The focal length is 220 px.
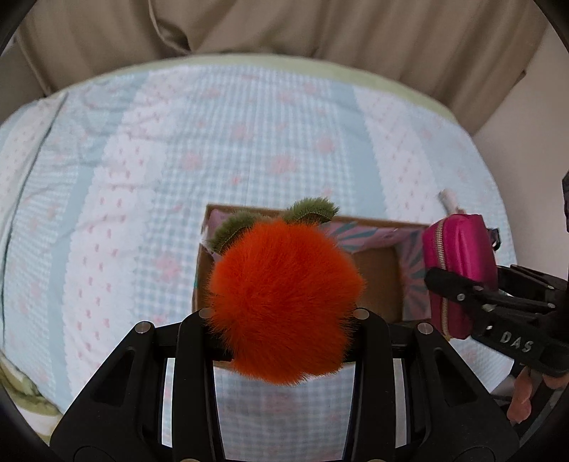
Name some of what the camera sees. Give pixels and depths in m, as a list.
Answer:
- open cardboard box (378, 265): 0.330 m

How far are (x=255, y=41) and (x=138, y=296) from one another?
0.734 m

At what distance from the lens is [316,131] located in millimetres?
485

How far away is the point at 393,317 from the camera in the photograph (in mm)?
302

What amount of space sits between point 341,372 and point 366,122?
58.1 centimetres

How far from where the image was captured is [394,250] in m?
0.334

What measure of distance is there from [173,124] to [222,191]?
0.832ft

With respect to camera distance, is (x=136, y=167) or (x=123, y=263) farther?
(x=136, y=167)

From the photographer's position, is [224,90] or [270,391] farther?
[224,90]

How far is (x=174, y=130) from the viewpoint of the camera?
0.450 m

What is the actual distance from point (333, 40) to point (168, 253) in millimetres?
772

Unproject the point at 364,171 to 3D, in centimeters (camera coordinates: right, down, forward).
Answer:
(17.4, -11.3, 45.1)

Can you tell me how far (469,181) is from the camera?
1.613 ft

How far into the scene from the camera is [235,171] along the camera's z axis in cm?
41.6

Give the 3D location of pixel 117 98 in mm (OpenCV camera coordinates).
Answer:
(-553, -412, 478)

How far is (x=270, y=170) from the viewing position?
0.425m

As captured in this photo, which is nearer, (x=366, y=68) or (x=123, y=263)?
(x=123, y=263)

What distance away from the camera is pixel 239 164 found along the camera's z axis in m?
0.424
